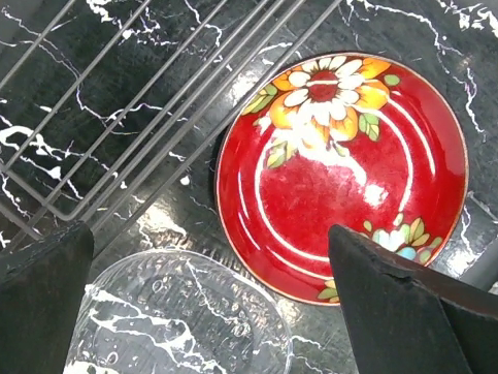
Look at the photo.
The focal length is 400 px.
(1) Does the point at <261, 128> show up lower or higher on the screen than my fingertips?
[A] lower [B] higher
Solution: B
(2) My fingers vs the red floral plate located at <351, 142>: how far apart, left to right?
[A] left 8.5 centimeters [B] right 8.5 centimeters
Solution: B
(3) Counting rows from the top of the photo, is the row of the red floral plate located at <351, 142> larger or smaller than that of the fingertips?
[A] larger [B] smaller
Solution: B
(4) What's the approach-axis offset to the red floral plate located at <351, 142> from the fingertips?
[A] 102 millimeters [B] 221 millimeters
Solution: A
